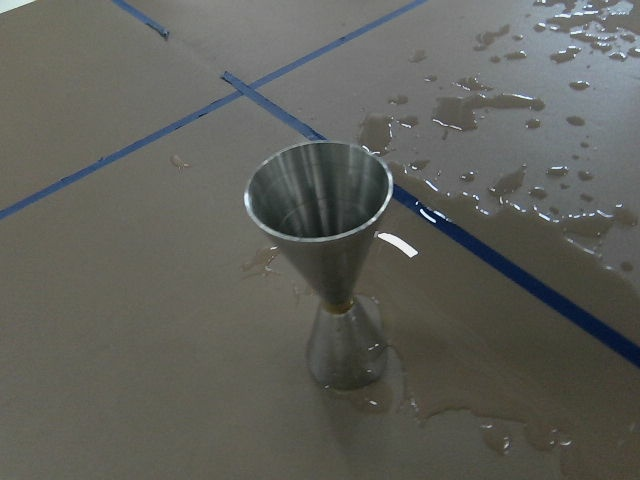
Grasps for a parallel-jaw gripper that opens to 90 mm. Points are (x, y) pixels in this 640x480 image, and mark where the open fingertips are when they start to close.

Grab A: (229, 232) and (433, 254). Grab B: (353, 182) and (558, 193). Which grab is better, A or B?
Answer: A

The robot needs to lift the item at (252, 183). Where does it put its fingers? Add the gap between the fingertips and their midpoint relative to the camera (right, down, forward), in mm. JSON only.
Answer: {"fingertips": [[229, 229], [434, 234]], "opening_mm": 77, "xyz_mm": [3, -4, 173]}

